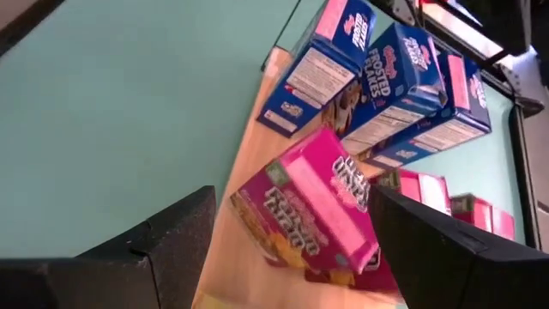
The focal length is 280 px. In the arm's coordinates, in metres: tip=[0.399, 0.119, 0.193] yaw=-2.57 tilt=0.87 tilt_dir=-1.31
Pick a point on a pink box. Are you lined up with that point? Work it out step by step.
Pink box: at (300, 207)
Where the gripper would land, going straight down: (231, 248)
Error right in the image ≈ 0.014 m
Error up in the image ≈ 0.009 m
Image right, in the arm's axes = (cos(yaw), sin(yaw)) = (cos(-2.57), sin(-2.57)) = (-0.841, -0.541)
Image up, in the arm's axes = (-sin(yaw), cos(yaw)) = (0.541, -0.841)
Move = error right × image right + error up × image up = 0.014 × (-0.841, -0.541) + 0.009 × (0.541, -0.841) = (-0.007, -0.015) m
Target = tip + move = (0.399, 0.119) + (-0.007, -0.015) = (0.392, 0.104) m
Length of the move = √((-0.007)² + (-0.015)²) = 0.017 m
Lined up (within 0.02 m)? 0.017 < 0.02, so yes
